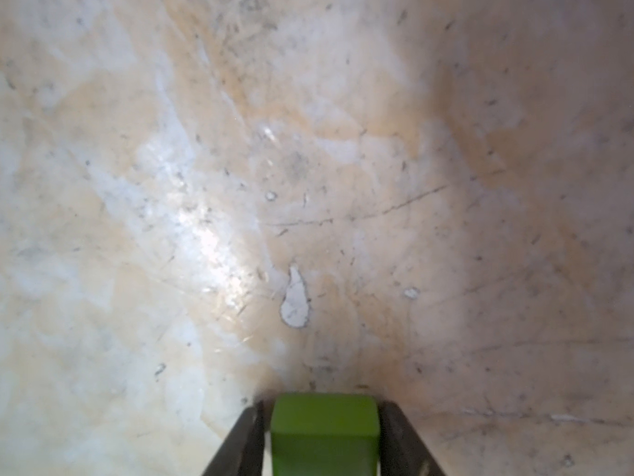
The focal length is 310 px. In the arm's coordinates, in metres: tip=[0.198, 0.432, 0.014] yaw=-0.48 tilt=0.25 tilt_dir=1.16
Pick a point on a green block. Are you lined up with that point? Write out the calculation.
Green block: at (324, 456)
Going straight down, the gripper lands at: (316, 433)
Gap right in the picture: about 0.003 m
Gap up in the picture: about 0.001 m
Picture right, in the arm's axes = (cos(yaw), sin(yaw)) = (cos(-0.48), sin(-0.48)) = (0.887, -0.462)
Picture up, in the arm's axes = (-sin(yaw), cos(yaw)) = (0.462, 0.887)
Move = gap right * picture right + gap up * picture up = 0.003 * (0.887, -0.462) + 0.001 * (0.462, 0.887) = (0.003, 0.000) m
Goal = tip + move = (0.198, 0.432) + (0.003, 0.000) = (0.201, 0.432) m
Distance to move = sqrt(0.003^2 + 0.000^2) = 0.003 m
Lined up (within 0.02 m)? 0.003 < 0.02, so yes
